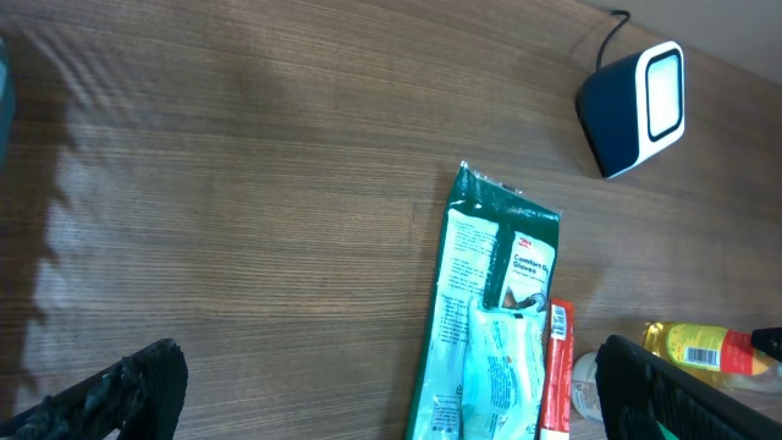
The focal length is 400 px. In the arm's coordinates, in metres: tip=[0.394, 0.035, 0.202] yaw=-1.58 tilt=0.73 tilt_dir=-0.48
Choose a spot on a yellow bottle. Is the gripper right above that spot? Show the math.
Yellow bottle: at (710, 350)
Going straight down, the gripper lands at: (278, 315)
Gap right in the picture ≈ 0.401 m
Gap up in the picture ≈ -0.033 m
Picture right, in the arm's axes = (cos(yaw), sin(yaw)) = (cos(-1.58), sin(-1.58)) = (-0.009, -1.000)
Picture up, in the arm's axes = (-sin(yaw), cos(yaw)) = (1.000, -0.009)
Move = gap right × picture right + gap up × picture up = 0.401 × (-0.009, -1.000) + (-0.033) × (1.000, -0.009) = (-0.037, -0.401) m
Goal = tip + move = (0.394, 0.035) + (-0.037, -0.401) = (0.357, -0.366) m
Distance to move = √((-0.037)² + (-0.401)²) = 0.403 m
Lined up (within 0.02 m)? 0.403 ≥ 0.02, so no
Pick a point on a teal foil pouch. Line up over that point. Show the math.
Teal foil pouch: at (501, 230)
Going straight down, the gripper lands at: (278, 315)
Gap right in the picture ≈ 0.196 m
Gap up in the picture ≈ 0.077 m
Picture right, in the arm's axes = (cos(yaw), sin(yaw)) = (cos(-1.58), sin(-1.58)) = (-0.009, -1.000)
Picture up, in the arm's axes = (-sin(yaw), cos(yaw)) = (1.000, -0.009)
Move = gap right × picture right + gap up × picture up = 0.196 × (-0.009, -1.000) + 0.077 × (1.000, -0.009) = (0.075, -0.197) m
Goal = tip + move = (0.394, 0.035) + (0.075, -0.197) = (0.469, -0.162) m
Distance to move = √(0.075² + (-0.197)²) = 0.211 m
Lined up already (within 0.02 m)? 0.211 ≥ 0.02, so no
